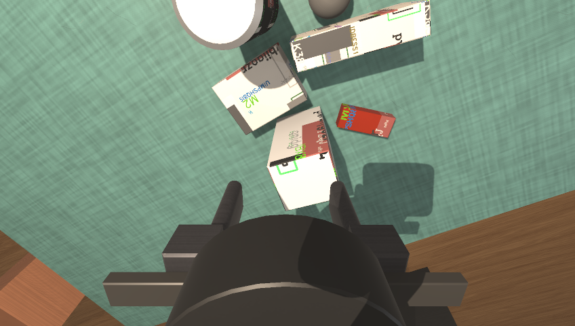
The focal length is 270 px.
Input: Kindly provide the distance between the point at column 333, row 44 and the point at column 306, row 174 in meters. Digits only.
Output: 0.11
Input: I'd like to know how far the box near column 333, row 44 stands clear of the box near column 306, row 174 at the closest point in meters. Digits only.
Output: 0.05
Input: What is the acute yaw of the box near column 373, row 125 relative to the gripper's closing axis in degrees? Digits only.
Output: 11
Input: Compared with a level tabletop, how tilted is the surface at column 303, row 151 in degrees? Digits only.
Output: 90
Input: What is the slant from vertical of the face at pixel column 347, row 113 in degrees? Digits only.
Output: 89
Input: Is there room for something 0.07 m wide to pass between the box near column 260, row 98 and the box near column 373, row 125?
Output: No
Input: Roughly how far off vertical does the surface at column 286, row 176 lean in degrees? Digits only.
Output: 90
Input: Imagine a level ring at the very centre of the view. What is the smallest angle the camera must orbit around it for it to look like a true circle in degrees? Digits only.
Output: 29
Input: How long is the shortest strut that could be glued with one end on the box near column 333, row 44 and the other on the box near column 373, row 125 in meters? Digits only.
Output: 0.06
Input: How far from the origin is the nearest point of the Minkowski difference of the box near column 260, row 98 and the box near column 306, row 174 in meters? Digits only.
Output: 0.01
